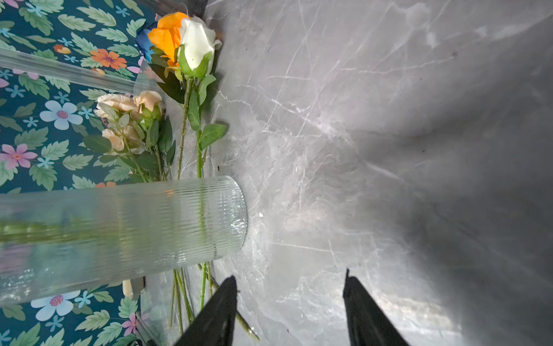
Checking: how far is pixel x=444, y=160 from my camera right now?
0.094 metres
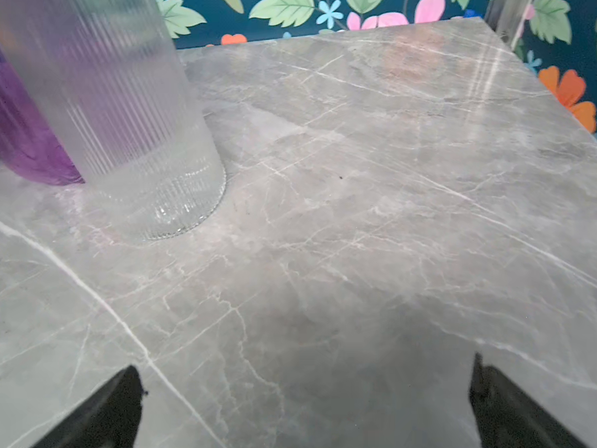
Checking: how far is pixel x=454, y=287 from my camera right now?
0.198 metres
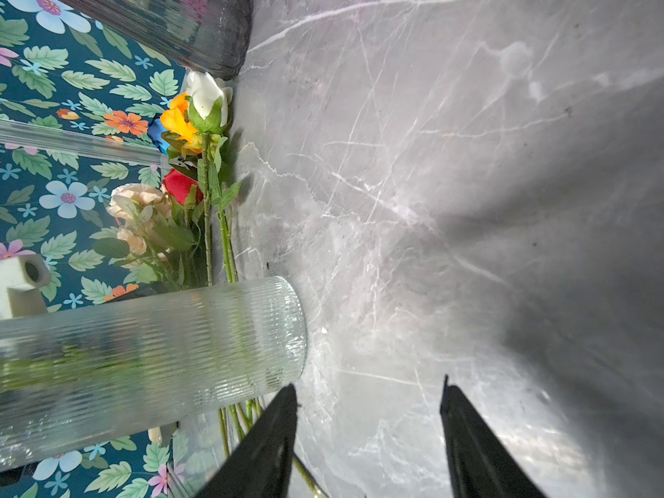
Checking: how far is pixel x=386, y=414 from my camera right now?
0.154 metres
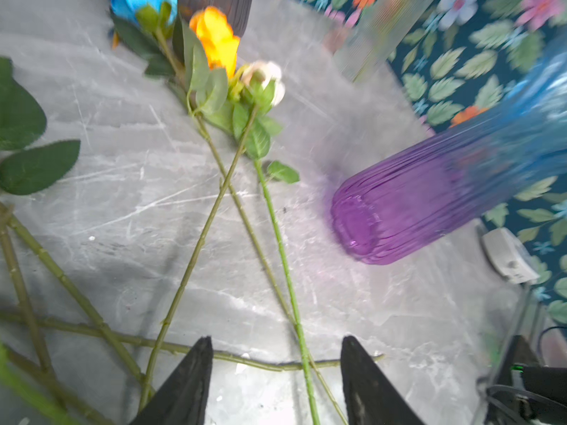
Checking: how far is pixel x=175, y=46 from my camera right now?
0.234 metres
